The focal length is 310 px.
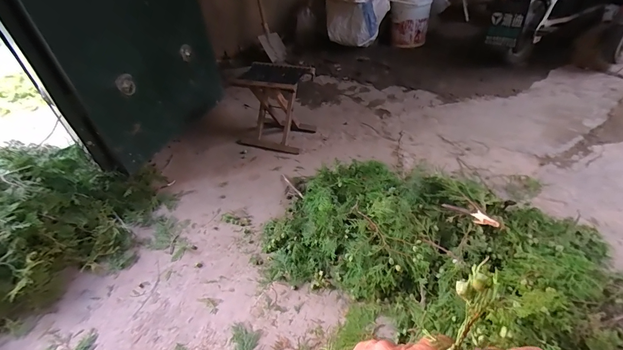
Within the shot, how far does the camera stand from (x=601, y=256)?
896 mm

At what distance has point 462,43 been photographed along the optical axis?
217.9 cm

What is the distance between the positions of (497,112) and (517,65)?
0.566 metres

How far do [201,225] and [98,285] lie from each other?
35.1 cm

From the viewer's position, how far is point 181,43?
130.3 centimetres

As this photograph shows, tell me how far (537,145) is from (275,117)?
3.783 ft

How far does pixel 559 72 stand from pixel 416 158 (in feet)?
3.877

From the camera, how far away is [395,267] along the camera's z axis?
2.625 feet

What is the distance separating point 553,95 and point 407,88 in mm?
724

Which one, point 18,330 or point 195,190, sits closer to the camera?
point 18,330

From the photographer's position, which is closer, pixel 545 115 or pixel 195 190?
pixel 195 190

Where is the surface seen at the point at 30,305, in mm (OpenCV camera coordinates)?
(-835, 389, 916)

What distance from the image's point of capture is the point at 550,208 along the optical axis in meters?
1.053

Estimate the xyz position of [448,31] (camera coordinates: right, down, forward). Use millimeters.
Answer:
(1056, -1110, 2377)

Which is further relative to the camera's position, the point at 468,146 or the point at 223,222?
the point at 468,146

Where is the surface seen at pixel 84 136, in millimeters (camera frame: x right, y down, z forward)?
(-852, -144, 1155)

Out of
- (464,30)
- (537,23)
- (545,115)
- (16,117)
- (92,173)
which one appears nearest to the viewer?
(92,173)

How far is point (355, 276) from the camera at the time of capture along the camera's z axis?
2.830ft

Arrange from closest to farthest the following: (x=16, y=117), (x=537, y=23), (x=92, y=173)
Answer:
1. (x=92, y=173)
2. (x=537, y=23)
3. (x=16, y=117)

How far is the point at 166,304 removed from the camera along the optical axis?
905 mm

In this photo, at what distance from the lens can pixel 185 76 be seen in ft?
4.517

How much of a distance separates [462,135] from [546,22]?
95.3 centimetres

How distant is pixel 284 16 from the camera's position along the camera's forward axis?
224.1 cm
